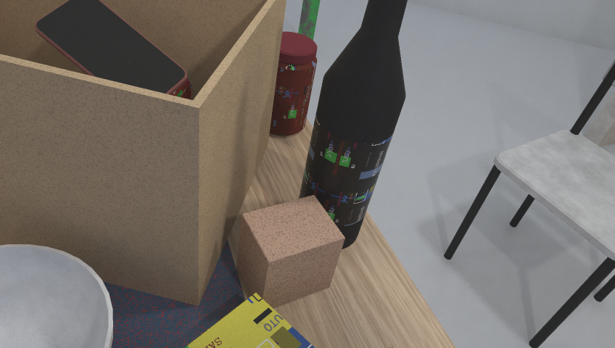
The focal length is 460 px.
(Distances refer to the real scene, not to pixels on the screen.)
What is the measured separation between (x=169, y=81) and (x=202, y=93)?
7.20 inches

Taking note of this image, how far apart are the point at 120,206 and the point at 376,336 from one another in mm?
260

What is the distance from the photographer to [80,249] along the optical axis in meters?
0.404

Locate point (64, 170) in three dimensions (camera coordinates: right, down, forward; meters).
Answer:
(-0.181, -0.003, 0.342)

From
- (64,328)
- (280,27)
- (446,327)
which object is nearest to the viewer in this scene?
(64,328)

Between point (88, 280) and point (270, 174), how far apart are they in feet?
0.878

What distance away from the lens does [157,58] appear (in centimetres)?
46.7

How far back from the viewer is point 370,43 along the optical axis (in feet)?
1.212

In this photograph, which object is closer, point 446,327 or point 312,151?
point 312,151

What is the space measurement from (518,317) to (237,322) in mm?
1386

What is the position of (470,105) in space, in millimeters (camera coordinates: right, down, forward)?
(896, -377, 2519)

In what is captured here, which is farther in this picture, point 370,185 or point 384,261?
point 384,261

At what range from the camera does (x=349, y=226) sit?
0.485 meters

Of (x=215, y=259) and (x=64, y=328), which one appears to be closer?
(x=64, y=328)

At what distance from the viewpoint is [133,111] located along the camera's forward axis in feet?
0.968

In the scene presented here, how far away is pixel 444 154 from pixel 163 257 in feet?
6.237

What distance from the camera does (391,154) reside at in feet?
6.772

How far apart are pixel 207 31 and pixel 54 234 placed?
0.274 m

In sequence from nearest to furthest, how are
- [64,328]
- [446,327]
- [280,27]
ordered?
[64,328] → [280,27] → [446,327]

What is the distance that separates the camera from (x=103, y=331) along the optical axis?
1.158 ft

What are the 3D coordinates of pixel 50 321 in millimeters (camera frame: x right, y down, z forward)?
(-214, 123, 381)

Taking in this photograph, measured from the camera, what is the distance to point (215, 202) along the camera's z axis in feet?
1.290

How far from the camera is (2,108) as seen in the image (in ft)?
1.032
